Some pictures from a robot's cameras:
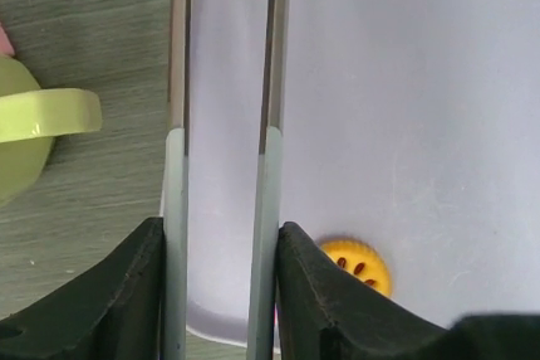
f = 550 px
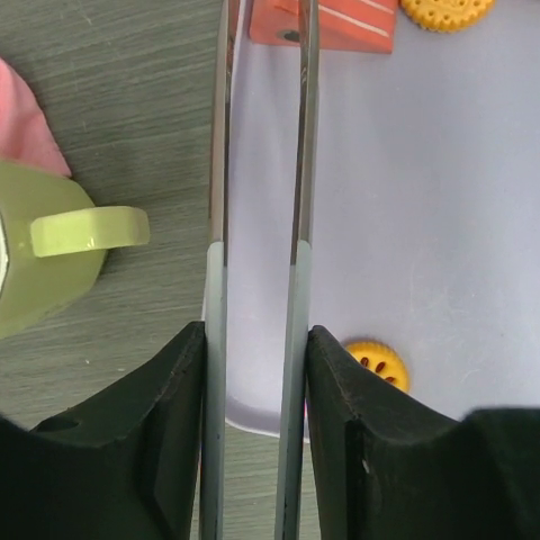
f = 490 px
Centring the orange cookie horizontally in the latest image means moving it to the left.
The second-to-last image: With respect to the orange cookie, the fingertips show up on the left side of the frame.
